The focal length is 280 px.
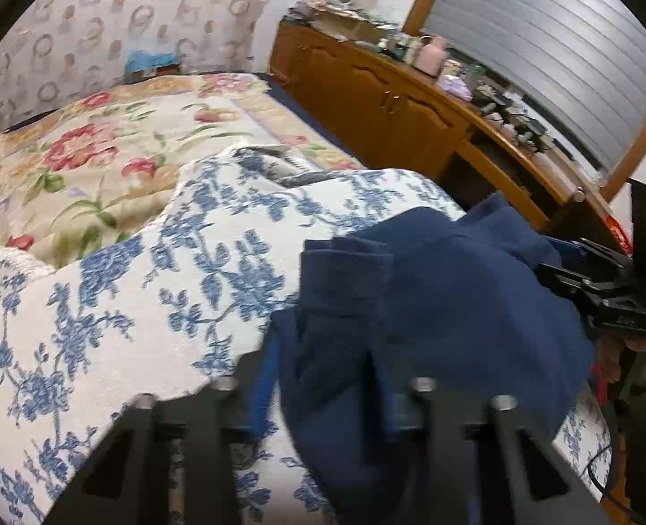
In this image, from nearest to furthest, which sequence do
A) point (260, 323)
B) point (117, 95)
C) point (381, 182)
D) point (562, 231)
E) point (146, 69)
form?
1. point (260, 323)
2. point (381, 182)
3. point (562, 231)
4. point (117, 95)
5. point (146, 69)

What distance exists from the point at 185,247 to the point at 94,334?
2.87 inches

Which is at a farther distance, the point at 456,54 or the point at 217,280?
the point at 456,54

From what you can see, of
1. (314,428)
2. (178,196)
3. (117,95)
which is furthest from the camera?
(117,95)

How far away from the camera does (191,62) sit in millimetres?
1223

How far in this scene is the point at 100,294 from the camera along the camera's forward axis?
0.11 m

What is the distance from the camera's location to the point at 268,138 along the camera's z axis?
73.1 cm

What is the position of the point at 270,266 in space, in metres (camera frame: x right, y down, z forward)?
(-0.030, 0.002, 0.155)

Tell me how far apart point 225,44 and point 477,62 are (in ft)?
4.97

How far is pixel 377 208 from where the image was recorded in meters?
0.22

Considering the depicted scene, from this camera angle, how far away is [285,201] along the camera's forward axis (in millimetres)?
190

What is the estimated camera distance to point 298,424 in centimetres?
10.4

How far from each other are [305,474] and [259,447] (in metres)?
0.02

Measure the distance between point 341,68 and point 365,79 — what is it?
189mm

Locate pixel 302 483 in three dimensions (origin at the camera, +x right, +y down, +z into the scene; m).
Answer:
(-0.009, 0.097, 0.092)

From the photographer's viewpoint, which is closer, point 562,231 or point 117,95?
point 562,231

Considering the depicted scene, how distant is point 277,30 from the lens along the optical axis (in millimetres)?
1404

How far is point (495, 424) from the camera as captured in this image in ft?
0.18

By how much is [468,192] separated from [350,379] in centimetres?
152.6

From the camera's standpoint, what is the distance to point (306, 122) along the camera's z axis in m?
0.87

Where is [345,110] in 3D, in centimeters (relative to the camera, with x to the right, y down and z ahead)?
(11.8, -81.9, 132.8)

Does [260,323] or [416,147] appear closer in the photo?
[260,323]

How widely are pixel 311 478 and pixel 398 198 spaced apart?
0.719ft
